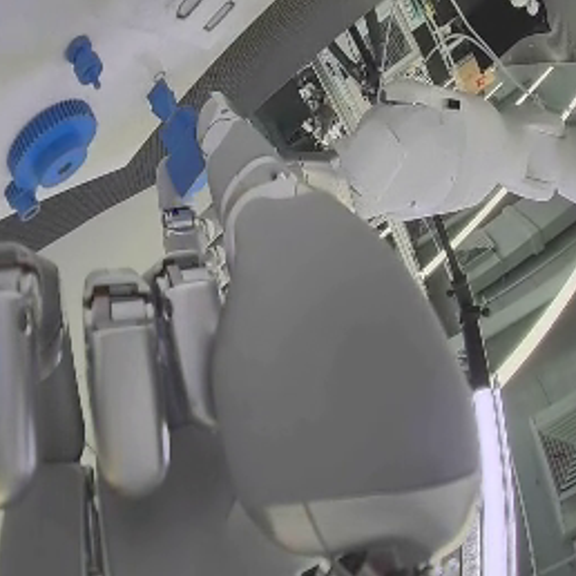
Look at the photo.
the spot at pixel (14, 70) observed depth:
78 mm
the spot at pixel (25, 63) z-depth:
81 mm
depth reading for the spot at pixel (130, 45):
131 mm
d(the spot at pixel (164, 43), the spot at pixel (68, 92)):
66 mm
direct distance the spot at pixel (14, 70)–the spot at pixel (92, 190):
248 mm
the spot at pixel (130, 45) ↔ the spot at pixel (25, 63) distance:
65 mm
